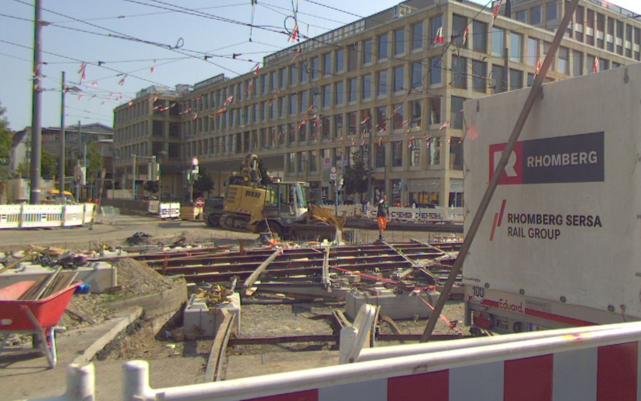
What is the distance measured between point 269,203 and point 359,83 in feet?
132

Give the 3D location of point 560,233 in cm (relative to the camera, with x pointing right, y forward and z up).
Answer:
(187, 440, -25)

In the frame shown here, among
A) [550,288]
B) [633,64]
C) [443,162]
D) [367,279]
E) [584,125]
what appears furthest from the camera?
[443,162]

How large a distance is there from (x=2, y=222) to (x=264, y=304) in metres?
19.0

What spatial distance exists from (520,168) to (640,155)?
117 cm

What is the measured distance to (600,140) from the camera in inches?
158

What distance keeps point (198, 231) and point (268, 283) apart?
709 inches

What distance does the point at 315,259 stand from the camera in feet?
50.3

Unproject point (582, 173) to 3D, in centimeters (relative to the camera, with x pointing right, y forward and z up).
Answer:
(194, 415, 19)

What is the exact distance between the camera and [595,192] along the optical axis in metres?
4.08

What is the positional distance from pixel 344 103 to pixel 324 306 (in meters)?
57.7

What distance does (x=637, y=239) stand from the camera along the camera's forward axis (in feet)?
12.3

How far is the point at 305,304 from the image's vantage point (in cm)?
1154

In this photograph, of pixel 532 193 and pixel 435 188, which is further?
pixel 435 188

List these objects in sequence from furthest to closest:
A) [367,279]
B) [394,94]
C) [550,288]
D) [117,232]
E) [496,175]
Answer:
[394,94], [117,232], [367,279], [496,175], [550,288]

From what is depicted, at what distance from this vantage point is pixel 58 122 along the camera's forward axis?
39.6 meters

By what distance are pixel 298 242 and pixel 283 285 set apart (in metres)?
10.0

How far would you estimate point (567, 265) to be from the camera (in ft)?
14.1

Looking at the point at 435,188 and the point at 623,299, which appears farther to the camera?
the point at 435,188

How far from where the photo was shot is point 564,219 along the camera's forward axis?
437 cm

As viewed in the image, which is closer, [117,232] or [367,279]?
[367,279]

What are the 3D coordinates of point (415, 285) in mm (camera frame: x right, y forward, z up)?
(1732, 10601, -1486)

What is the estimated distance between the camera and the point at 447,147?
177 ft
